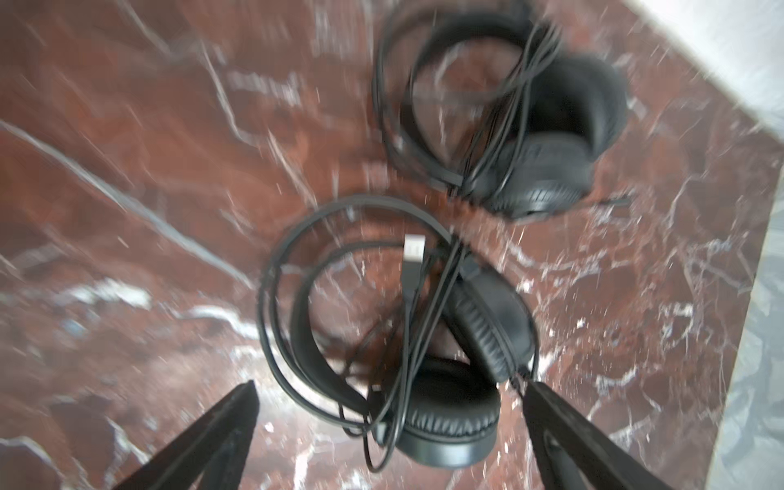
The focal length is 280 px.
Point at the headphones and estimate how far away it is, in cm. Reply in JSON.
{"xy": [428, 410], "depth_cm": 20.3}
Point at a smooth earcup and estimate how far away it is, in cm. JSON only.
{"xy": [488, 315], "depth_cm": 20.8}
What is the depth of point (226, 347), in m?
0.233
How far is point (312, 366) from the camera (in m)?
0.228
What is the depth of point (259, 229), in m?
0.236
